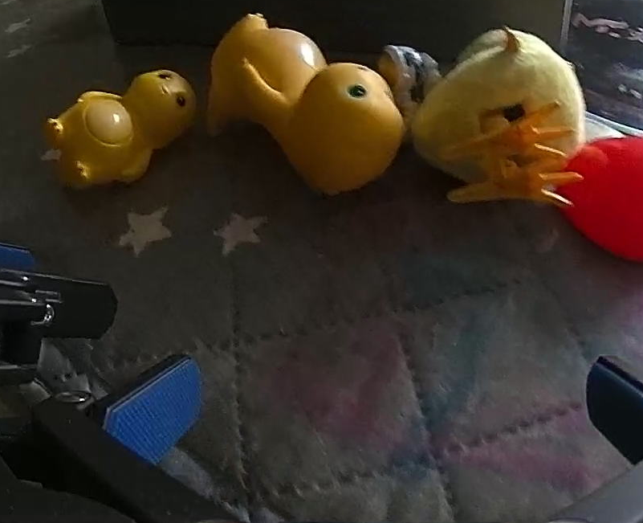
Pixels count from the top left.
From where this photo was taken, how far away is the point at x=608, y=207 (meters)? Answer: 0.196 meters
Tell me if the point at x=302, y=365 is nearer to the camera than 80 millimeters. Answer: no
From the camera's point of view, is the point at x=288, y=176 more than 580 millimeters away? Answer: no
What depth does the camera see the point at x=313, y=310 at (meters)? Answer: 0.203 meters
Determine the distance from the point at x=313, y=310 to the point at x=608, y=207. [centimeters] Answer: 11.1 centimeters
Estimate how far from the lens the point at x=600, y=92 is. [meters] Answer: 0.279 meters
